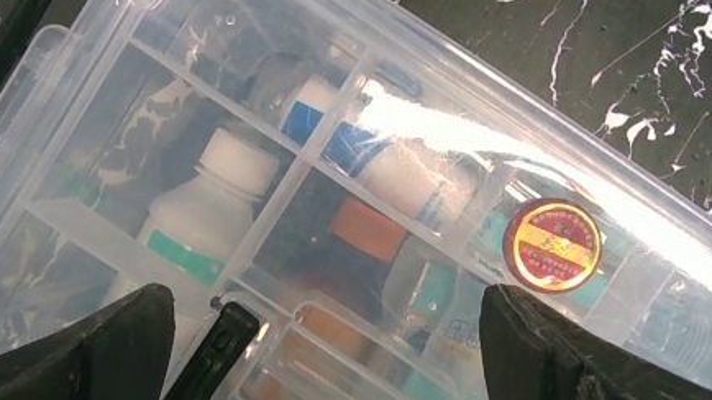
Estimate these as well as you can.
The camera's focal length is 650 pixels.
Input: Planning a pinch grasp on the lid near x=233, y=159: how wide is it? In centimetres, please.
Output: 1.1cm
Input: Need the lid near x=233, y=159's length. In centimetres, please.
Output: 1.8cm
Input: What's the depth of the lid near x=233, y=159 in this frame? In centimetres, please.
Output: 15.7cm
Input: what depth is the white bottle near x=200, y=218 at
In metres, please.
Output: 0.159m
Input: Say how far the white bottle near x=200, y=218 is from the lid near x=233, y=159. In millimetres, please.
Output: 17mm
